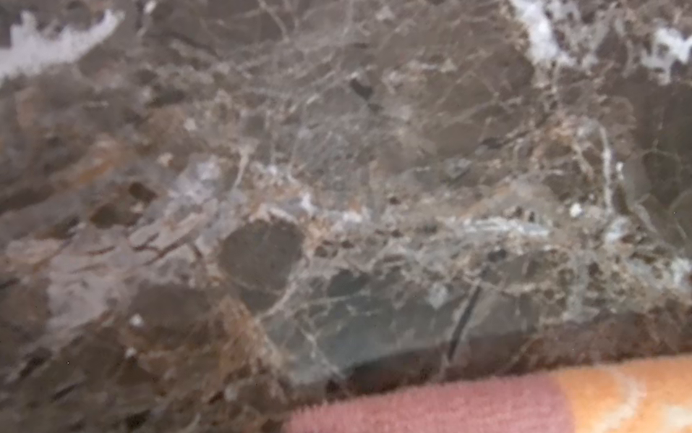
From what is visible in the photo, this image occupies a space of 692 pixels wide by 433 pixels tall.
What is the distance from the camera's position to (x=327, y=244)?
9.9 centimetres

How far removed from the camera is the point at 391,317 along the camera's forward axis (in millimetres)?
107

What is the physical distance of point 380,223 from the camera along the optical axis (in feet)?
0.340

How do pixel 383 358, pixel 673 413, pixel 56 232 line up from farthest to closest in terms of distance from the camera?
1. pixel 673 413
2. pixel 383 358
3. pixel 56 232

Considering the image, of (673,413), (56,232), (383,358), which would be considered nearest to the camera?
(56,232)

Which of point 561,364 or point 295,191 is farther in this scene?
point 561,364

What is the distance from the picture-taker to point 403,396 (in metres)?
0.106

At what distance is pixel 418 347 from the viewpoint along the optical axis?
0.363 feet

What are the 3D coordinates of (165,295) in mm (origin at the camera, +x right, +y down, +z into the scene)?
(-34, 14, 88)

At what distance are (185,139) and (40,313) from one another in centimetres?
3.8

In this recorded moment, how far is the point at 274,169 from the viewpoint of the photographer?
0.306 feet

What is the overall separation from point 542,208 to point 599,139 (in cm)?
2.2

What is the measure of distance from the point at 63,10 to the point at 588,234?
0.123m

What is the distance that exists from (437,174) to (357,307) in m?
0.032

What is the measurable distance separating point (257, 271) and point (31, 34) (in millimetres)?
55

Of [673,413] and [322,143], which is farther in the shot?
[673,413]

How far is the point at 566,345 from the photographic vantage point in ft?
0.419

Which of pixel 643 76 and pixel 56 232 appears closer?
pixel 56 232

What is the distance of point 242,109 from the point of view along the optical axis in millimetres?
89

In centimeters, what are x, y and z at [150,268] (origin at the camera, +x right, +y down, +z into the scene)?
(-3.6, 0.9, 8.6)

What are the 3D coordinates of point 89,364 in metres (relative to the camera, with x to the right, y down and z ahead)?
(-0.046, 0.025, 0.084)

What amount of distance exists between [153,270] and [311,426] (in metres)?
0.042

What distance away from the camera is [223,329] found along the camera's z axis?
9.3cm
